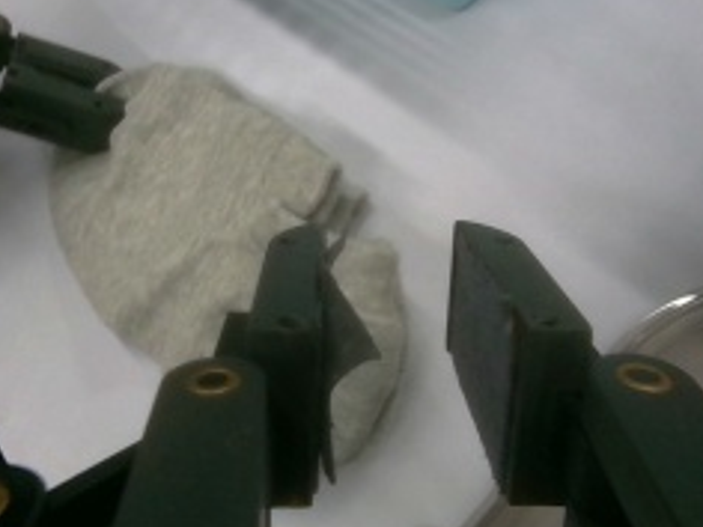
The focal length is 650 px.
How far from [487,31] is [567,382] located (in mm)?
144

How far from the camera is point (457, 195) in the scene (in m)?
0.177

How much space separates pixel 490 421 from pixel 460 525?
0.261ft

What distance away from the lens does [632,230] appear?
15.8 cm

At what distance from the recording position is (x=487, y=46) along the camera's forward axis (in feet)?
0.619

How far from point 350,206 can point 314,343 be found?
0.114m

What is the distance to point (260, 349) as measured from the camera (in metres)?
0.072

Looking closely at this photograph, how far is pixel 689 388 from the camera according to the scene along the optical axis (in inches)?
2.72

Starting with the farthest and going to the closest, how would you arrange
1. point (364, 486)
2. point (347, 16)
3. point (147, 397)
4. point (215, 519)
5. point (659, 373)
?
point (347, 16) > point (147, 397) > point (364, 486) > point (659, 373) > point (215, 519)

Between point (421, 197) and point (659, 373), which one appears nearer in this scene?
point (659, 373)

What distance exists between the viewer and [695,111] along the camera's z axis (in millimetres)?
162

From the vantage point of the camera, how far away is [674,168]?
0.522 feet

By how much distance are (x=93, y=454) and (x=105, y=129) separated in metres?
0.102

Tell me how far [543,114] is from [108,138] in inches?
5.39

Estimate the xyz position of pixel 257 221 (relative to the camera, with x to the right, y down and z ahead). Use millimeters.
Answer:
(-26, -12, 178)

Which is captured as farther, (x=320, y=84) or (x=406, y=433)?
(x=320, y=84)

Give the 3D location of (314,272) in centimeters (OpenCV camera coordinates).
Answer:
(-0.5, 0.1, 8.5)

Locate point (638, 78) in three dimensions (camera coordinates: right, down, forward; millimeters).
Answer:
(75, -48, 170)

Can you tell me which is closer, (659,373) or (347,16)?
(659,373)

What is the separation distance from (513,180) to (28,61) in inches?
6.25

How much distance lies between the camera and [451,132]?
0.184 metres

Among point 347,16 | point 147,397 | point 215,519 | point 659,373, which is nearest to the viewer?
point 215,519

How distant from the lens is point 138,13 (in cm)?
24.7
